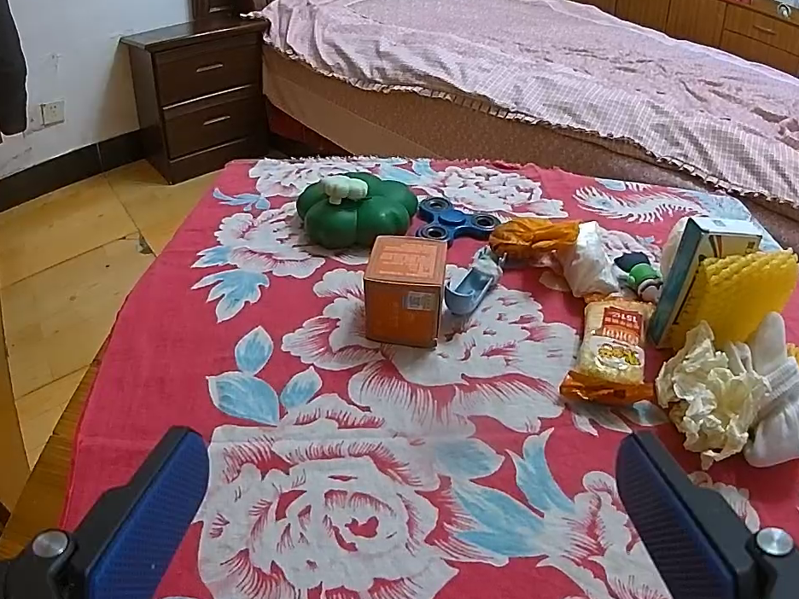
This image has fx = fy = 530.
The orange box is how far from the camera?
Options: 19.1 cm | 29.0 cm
29.0 cm
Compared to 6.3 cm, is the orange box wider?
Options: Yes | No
No
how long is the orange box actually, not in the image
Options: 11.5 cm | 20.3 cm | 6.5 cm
6.5 cm
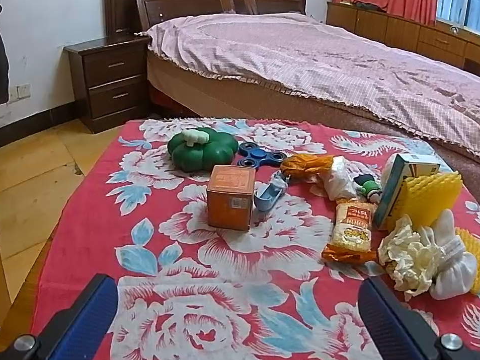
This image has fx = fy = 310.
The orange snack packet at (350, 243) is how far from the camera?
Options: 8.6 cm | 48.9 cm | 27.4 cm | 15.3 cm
27.4 cm
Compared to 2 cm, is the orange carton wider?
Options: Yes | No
Yes
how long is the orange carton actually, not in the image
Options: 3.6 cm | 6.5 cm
6.5 cm
